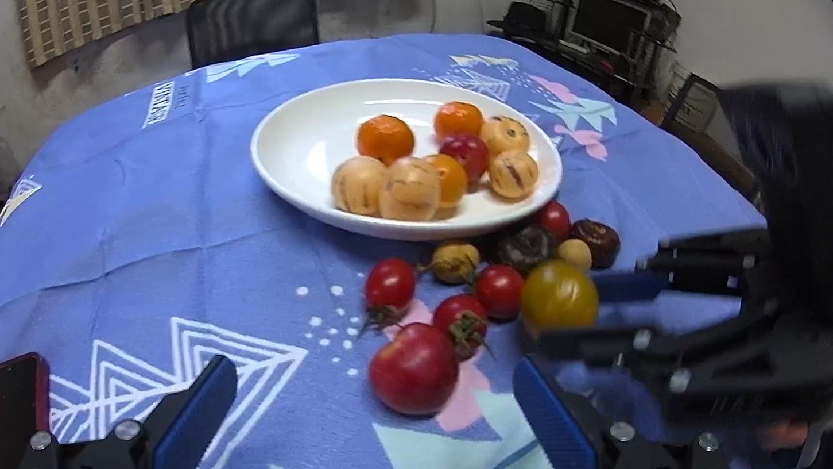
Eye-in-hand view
the monitor vs the big red tomato at 413,373 closest: The big red tomato
the big red tomato at 413,373 width: 39 millimeters
the monitor at 601,20 to the dark fruit at 601,238 dist: 1772 millimeters
